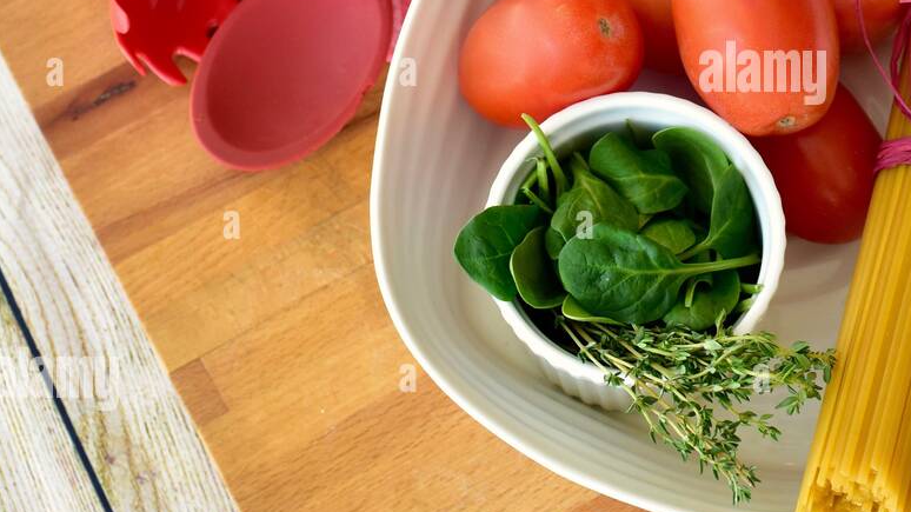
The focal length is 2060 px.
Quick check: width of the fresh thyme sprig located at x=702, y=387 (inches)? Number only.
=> 1.7
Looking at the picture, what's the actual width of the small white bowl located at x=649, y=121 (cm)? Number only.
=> 9.9
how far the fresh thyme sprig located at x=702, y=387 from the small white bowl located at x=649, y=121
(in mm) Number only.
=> 95
